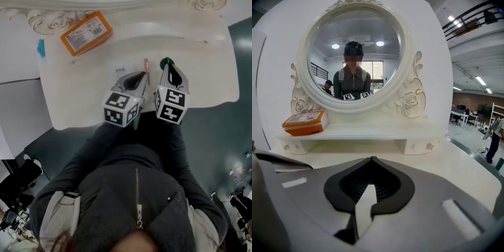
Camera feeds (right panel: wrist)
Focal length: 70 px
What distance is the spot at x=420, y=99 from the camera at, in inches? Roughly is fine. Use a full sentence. From where the picture was taken, the spot at x=420, y=99 is about 12 in away.
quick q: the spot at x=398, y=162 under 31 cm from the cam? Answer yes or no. yes
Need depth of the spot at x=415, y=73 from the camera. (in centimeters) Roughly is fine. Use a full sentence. Seen from the camera, the spot at x=415, y=73 lies at a depth of 26 cm.
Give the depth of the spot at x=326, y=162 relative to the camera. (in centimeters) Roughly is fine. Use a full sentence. The camera is separated from the spot at x=326, y=162 by 21 cm.
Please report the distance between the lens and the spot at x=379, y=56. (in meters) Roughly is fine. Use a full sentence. The spot at x=379, y=56 has a depth from the camera of 3.75 m.
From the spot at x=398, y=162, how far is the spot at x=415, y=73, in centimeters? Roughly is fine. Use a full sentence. A straight line from the spot at x=398, y=162 to the spot at x=415, y=73 would be 35 cm long.
